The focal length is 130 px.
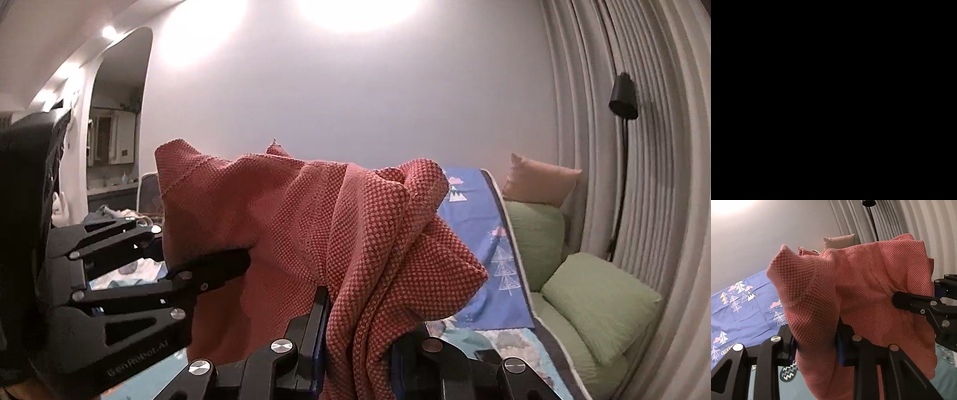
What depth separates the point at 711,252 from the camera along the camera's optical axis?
724 millimetres

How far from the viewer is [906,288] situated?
109mm

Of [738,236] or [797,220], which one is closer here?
[738,236]

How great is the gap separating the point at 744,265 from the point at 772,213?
638 mm

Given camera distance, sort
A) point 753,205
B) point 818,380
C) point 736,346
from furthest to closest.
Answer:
point 753,205 > point 818,380 > point 736,346

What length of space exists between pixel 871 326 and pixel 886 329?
0.054 feet

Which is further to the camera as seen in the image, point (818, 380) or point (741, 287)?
point (741, 287)

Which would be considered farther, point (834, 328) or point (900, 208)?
point (900, 208)

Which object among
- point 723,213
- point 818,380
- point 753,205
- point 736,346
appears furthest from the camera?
point 753,205

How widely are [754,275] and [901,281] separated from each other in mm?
1232

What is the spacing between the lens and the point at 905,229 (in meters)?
0.951

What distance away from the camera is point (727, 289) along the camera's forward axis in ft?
2.813

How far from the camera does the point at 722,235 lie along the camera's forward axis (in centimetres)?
74.9

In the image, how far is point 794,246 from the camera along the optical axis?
1230mm

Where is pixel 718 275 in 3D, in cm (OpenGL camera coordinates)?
(-108.8, 19.0, -81.3)

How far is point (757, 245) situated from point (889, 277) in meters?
1.303

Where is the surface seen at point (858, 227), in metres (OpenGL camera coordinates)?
(0.317, 0.829, -1.307)

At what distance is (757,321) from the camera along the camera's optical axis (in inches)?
30.31

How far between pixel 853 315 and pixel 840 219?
67.61 inches

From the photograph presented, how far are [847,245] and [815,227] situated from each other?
450 mm

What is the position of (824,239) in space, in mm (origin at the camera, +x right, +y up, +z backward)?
(-88, 622, -1191)

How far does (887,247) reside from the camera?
108mm

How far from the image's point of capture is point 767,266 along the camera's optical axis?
3.623 feet
